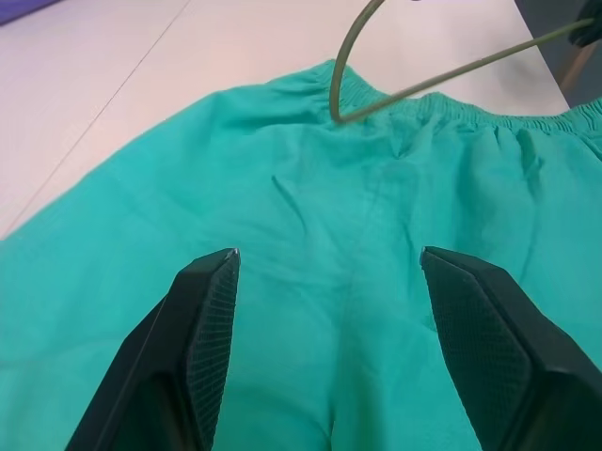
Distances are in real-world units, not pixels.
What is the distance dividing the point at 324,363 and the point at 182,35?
348mm

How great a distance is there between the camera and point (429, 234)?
0.206 meters

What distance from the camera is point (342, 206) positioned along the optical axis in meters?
0.218

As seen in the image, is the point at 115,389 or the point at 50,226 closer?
the point at 115,389

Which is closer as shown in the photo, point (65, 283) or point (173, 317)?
point (173, 317)

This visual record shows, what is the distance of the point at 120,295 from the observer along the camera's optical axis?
180 millimetres

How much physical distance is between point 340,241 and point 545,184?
0.126 meters

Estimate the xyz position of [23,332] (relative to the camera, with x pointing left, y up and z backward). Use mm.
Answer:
(122, -45, -160)

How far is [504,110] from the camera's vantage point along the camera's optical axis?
11.63 inches

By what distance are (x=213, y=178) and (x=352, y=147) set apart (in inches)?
3.62

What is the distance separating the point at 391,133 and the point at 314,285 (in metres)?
0.130

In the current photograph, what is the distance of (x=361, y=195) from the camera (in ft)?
0.735

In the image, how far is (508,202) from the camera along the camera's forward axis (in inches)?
8.22

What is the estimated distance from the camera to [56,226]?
19.6cm

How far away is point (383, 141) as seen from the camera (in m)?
0.249

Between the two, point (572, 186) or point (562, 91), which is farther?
point (562, 91)

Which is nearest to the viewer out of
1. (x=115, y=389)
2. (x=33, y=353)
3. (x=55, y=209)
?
(x=115, y=389)

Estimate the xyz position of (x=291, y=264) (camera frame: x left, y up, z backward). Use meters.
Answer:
(0.006, -0.018, -0.190)

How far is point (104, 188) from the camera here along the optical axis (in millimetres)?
212

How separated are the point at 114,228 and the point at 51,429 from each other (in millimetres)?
98

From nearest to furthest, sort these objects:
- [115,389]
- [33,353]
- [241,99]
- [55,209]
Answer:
[115,389]
[33,353]
[55,209]
[241,99]

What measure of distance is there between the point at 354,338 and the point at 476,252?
83 mm

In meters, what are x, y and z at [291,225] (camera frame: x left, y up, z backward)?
(0.006, 0.002, -0.206)
